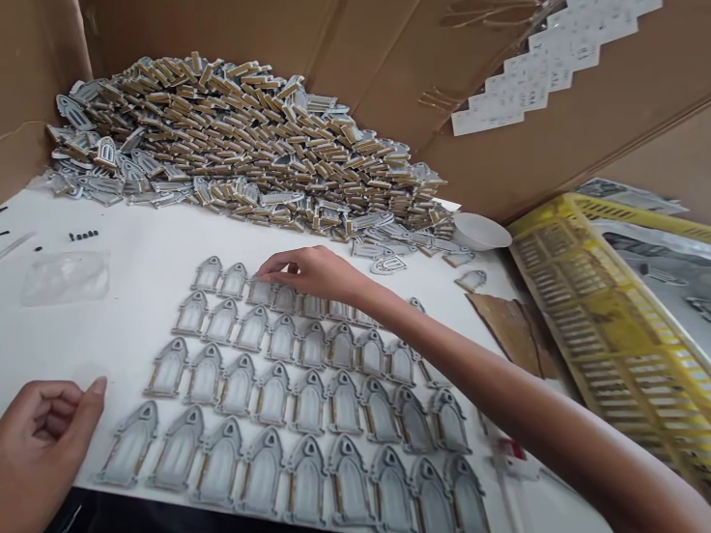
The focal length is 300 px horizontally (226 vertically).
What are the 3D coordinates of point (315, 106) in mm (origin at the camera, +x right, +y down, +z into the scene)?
(-57, -335, 444)

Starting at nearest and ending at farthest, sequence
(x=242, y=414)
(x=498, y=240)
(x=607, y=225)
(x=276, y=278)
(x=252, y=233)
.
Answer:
1. (x=242, y=414)
2. (x=276, y=278)
3. (x=252, y=233)
4. (x=607, y=225)
5. (x=498, y=240)

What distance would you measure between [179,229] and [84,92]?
1.155 ft

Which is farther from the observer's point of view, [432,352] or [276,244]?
[276,244]

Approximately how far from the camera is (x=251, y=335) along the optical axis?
0.379 metres

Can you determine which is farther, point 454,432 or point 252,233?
point 252,233

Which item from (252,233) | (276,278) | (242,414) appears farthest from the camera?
(252,233)

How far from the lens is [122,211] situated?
0.399m

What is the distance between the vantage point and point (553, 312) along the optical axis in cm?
61.3

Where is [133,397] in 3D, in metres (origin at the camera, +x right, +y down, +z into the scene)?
(-0.220, 0.178, 0.280)

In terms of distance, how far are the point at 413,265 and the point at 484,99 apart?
357 millimetres

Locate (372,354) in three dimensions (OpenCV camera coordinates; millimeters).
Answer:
(13, 148, 442)

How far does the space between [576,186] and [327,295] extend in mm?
539

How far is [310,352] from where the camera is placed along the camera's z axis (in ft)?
1.321

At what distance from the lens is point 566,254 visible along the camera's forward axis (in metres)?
0.619

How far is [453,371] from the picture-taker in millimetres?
346

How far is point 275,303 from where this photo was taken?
42.4cm

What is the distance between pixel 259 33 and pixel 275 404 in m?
1.912

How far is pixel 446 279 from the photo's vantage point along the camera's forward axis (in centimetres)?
62.3

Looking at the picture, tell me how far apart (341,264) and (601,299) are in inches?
15.27

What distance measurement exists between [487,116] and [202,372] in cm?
61.4

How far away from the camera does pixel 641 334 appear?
50.1 centimetres

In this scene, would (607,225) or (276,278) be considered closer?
(276,278)
